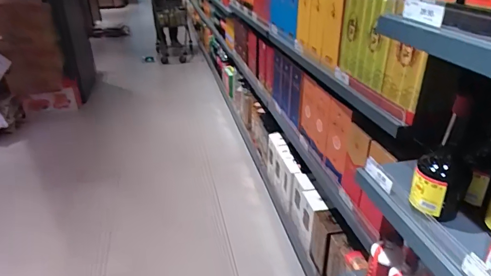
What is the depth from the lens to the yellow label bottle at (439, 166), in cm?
67.3
